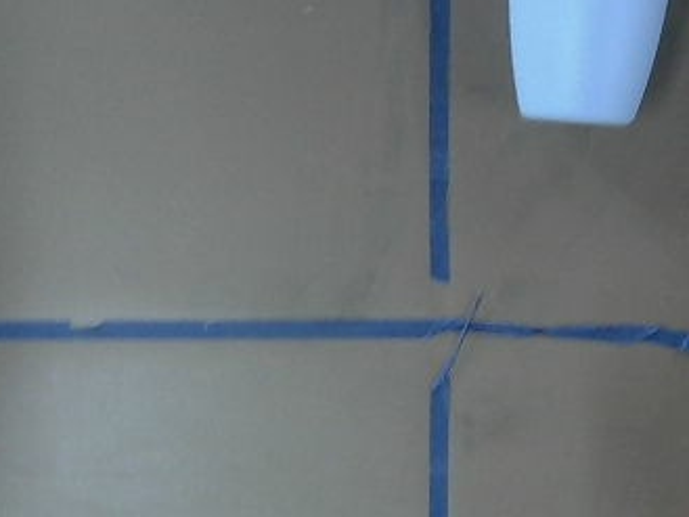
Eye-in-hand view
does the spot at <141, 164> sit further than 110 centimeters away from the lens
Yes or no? No
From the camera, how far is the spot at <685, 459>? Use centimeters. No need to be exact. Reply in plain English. Relative to the camera, the spot at <685, 459> sits at a depth of 48 centimeters.
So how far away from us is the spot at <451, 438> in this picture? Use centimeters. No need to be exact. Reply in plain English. The distance from the camera to the spot at <451, 438> is 49 centimeters.
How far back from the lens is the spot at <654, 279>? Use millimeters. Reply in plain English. Measured from the camera, the spot at <654, 279> is 482 millimeters away.
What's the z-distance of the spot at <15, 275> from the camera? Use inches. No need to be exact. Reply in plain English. In this image, the depth of the spot at <15, 275> is roughly 20 inches.
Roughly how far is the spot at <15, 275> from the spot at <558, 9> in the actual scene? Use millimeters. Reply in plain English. The direct distance between the spot at <15, 275> and the spot at <558, 9> works out to 298 millimeters.
